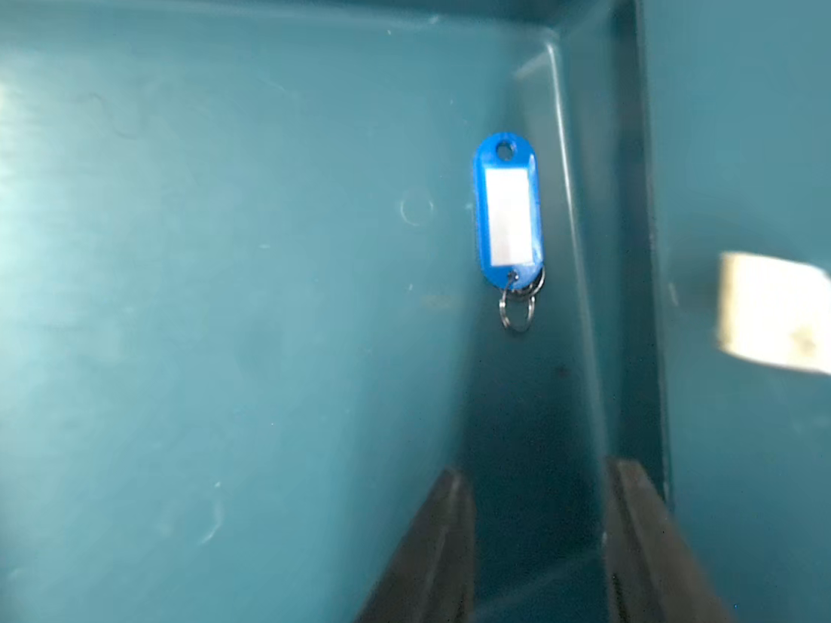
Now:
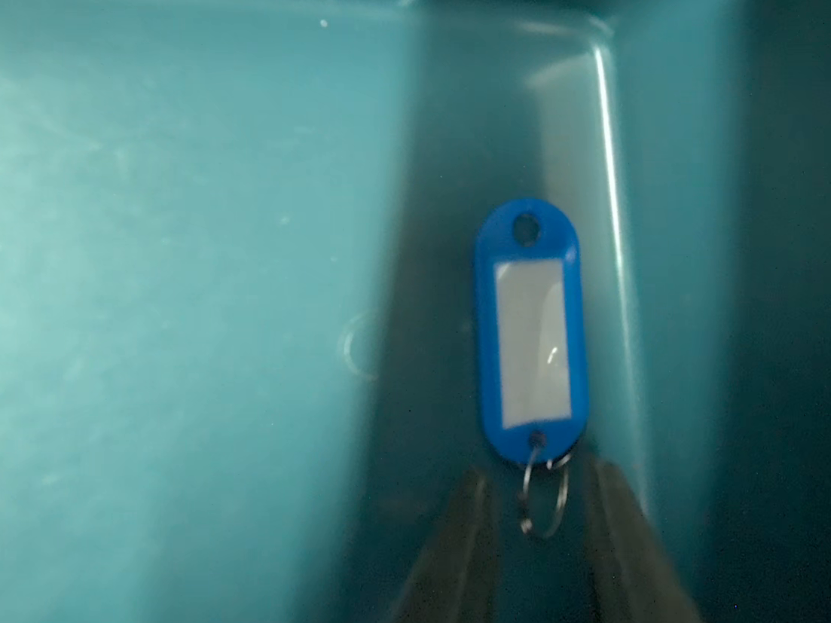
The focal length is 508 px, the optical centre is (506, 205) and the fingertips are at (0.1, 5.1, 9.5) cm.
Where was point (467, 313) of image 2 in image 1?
[469, 198]
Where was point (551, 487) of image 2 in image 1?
[521, 303]
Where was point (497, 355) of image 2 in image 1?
[487, 223]
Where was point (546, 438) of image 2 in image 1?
[517, 275]
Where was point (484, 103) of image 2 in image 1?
[485, 78]
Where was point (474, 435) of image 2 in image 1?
[474, 268]
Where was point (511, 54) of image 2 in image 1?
[499, 50]
